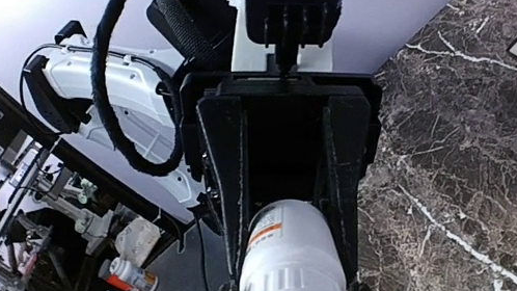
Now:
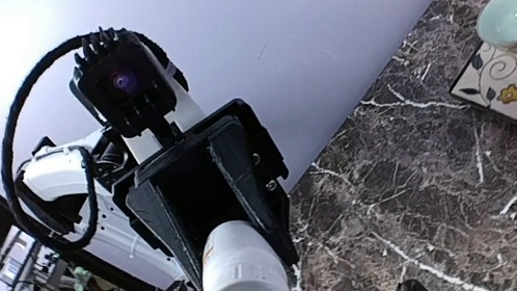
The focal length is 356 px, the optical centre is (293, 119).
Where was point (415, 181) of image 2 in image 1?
[456, 139]
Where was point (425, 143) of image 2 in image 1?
[472, 100]
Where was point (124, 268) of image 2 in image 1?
[127, 184]
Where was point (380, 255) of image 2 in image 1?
[404, 212]
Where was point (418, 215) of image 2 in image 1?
[454, 177]
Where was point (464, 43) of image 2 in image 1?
out of view
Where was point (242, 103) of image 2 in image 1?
moved
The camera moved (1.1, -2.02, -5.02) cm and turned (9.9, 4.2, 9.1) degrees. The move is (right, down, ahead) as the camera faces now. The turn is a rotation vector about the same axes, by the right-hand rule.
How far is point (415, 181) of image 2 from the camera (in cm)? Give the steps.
Same point in image 1: (456, 139)
Lens distortion: too large to triangulate
Estimated depth ≈ 48.1 cm
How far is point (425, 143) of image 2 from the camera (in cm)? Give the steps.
Same point in image 1: (472, 100)
Lens distortion: too large to triangulate
Estimated depth ≈ 50.8 cm
